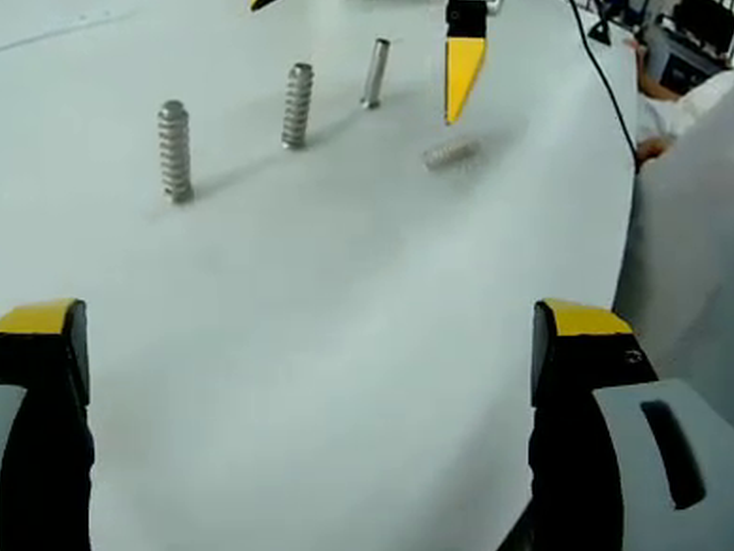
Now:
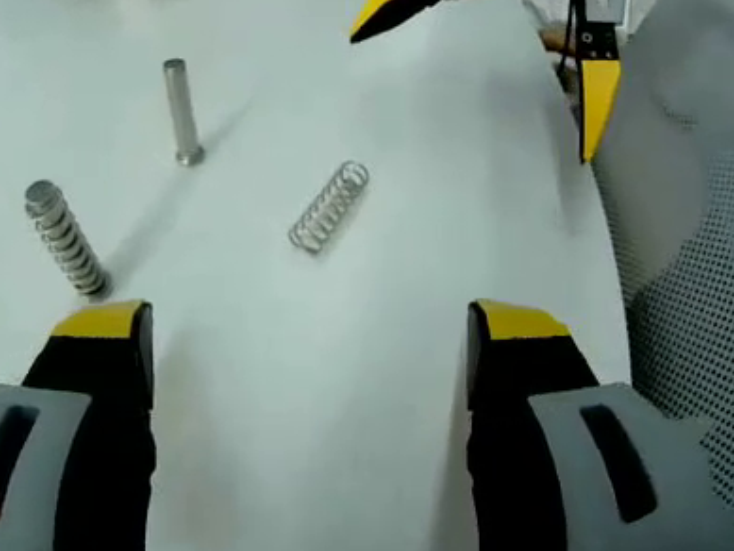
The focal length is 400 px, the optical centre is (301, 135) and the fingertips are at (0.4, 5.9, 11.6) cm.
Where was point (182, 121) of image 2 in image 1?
[376, 80]
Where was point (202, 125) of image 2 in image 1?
[381, 92]
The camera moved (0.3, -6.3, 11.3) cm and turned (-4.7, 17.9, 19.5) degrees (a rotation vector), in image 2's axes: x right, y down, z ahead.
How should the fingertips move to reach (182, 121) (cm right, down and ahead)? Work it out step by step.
Same point in image 1: (376, 80)
Lens distortion: small
With the camera's turn undone = (376, 80) rotated by (4.7, -17.9, -19.5) degrees = (224, 46)
Disparity in y = 46 - 121 = -75 px
Pixels from centre = 46 - 135 = -89 px
Depth = (focal length * move down - pixels from centre * move ahead) / disparity = (400 * (-6.3) - (-89) * 11.3) / (-75) = (-2520 - (-1005.7)) / (-75) = -1514.3 / (-75) = 20.2 cm
Right of the camera ~ -6.2 cm
Down from the camera ~ -0.7 cm
From the fingertips = (right, down, depth) - fingertips = (-6.2, -0.7, 20.2) - (0.4, 5.9, 11.6) = (-6.6, -6.6, 8.6) cm
If I closed now, would that point be between the fingertips? no
